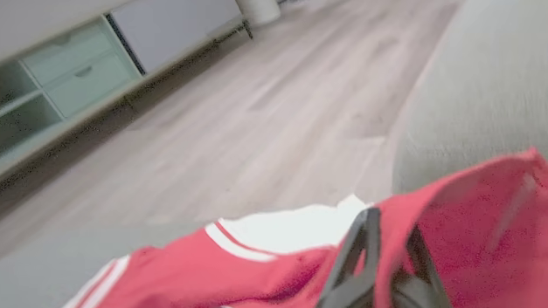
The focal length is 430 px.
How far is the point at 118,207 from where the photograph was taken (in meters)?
1.512

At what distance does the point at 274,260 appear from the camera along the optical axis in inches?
10.74

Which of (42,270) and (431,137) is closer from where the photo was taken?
(431,137)

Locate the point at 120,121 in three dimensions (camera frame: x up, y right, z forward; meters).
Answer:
(0.158, -0.767, 2.477)

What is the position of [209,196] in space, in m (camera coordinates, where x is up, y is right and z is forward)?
(-0.125, -0.178, 1.305)

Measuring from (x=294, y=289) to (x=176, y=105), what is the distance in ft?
7.133

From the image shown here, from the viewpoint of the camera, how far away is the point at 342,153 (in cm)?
118.4

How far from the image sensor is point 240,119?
1.748 metres

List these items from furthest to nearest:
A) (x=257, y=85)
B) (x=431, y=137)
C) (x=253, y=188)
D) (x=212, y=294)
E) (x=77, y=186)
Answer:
(x=257, y=85) → (x=77, y=186) → (x=253, y=188) → (x=431, y=137) → (x=212, y=294)

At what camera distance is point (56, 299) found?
395 millimetres

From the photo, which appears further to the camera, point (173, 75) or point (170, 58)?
point (173, 75)

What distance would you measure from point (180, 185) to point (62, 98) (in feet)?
2.950

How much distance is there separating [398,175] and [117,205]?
1.252 meters

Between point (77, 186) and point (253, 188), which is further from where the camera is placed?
point (77, 186)

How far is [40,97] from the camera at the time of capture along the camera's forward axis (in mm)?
2023

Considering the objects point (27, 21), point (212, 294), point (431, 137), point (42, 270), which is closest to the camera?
point (212, 294)

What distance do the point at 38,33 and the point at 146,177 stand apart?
46.60 inches

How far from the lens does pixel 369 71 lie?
164.9 centimetres

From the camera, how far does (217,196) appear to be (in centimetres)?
128.5

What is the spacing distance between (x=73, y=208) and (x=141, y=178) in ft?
0.806

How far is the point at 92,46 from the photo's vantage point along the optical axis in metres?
2.180

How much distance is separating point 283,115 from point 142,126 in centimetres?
88.2

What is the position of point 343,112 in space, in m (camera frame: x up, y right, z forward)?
(0.139, 0.225, 1.425)
